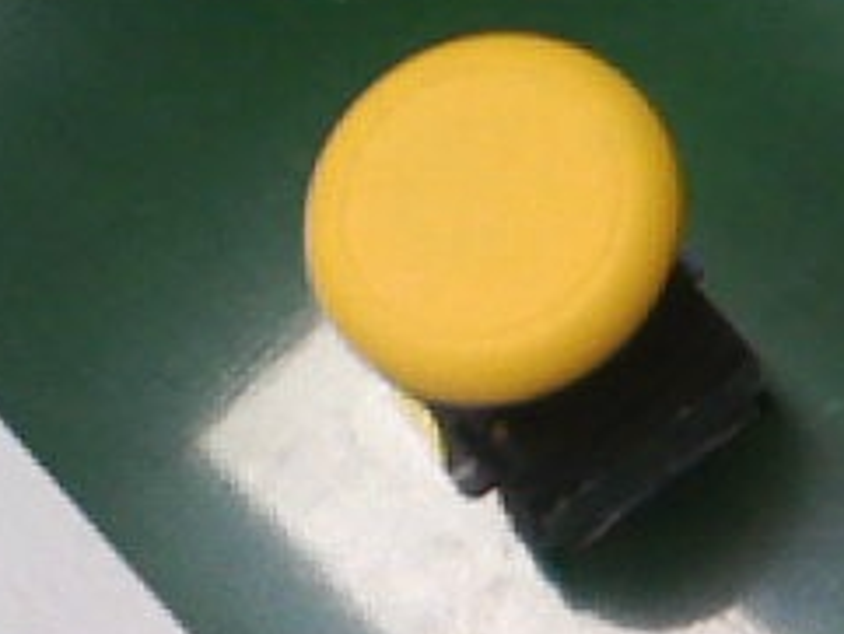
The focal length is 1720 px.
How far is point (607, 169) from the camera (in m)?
0.172
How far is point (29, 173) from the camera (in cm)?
26.5
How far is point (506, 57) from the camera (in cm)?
17.8
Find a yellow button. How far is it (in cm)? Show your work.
Pixel: (495, 215)
Edge pixels: (359, 352), (629, 82)
Span in pixels = √((629 - 359)² + (352 - 82)²) = 382 px
Real span ≈ 3.9 cm
Depth = focal length · real span / span in pixels = 1720 · 3.9 / 382 = 17.6 cm
